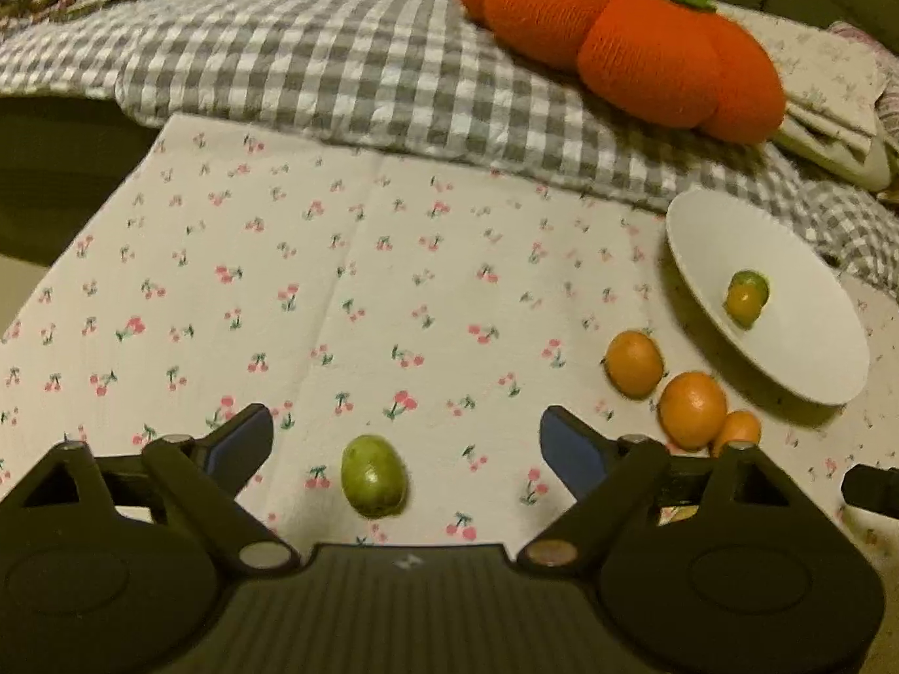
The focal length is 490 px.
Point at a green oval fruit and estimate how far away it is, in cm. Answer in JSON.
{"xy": [372, 467], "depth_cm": 19.2}
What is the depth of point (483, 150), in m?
0.366
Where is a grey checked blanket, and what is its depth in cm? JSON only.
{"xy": [379, 59], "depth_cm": 36.9}
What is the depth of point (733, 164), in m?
0.388
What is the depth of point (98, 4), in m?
0.501
